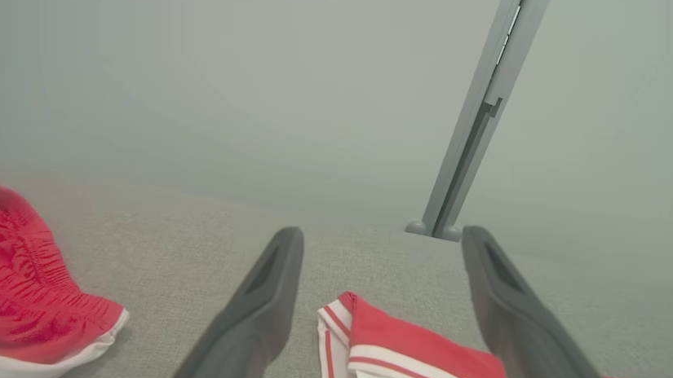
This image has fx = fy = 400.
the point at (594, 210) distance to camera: 73.6 cm
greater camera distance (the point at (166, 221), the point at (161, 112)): The point at (161, 112)
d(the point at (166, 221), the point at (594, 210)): 75.1 cm
